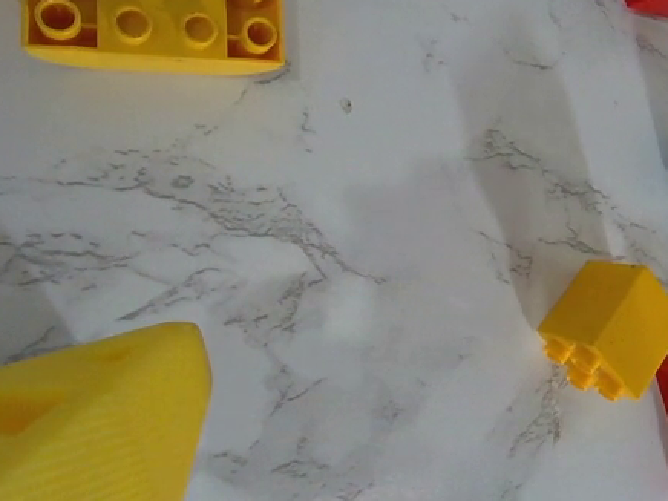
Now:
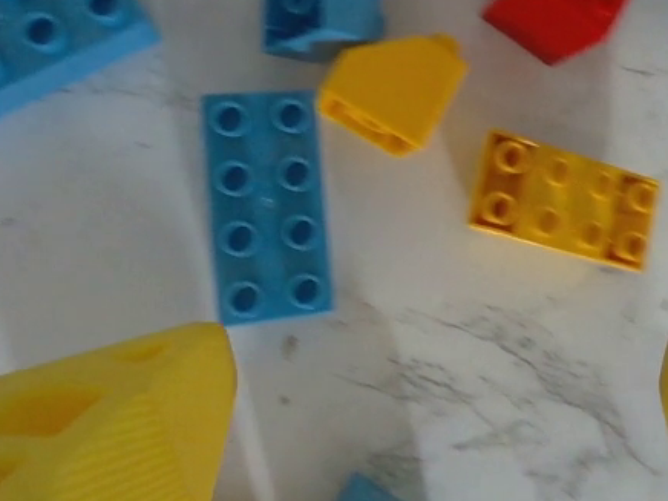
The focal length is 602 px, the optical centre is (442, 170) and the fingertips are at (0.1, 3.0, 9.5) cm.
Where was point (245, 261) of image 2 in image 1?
out of view
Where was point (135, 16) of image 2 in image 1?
out of view
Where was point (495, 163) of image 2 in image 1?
out of view
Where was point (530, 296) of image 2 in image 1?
[173, 129]
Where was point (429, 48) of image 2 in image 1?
out of view
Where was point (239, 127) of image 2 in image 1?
out of view
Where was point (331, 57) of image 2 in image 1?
out of view
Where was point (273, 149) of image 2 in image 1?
out of view
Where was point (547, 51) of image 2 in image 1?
out of view
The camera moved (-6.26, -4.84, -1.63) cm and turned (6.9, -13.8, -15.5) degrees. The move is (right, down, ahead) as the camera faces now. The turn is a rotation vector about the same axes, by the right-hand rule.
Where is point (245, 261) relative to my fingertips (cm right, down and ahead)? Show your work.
Match in image 1: out of view, so can't triangulate
Estimated depth ≈ 16.1 cm
Right of the camera = (x − centre x) × depth / focal length = (245 − 442) × 16.1 / 602 = -5.3 cm
Down from the camera = (y − centre y) × depth / focal length = (261 − 170) × 16.1 / 602 = 2.4 cm
Offset = (right, down, depth) − fingertips = (-5.3, 2.4, 16.1) − (0.1, 3.0, 9.5) = (-5.4, -0.6, 6.6) cm
Between the fingers? no
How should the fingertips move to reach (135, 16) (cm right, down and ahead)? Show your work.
Match in image 1: out of view, so can't triangulate
Estimated depth ≈ 15.8 cm
Right of the camera = (x − centre x) × depth / focal length = (135 − 442) × 15.8 / 602 = -8.1 cm
Down from the camera = (y − centre y) × depth / focal length = (16 − 170) × 15.8 / 602 = -4.0 cm
Offset = (right, down, depth) − fingertips = (-8.1, -4.0, 15.8) − (0.1, 3.0, 9.5) = (-8.2, -7.0, 6.3) cm
Between the fingers? no
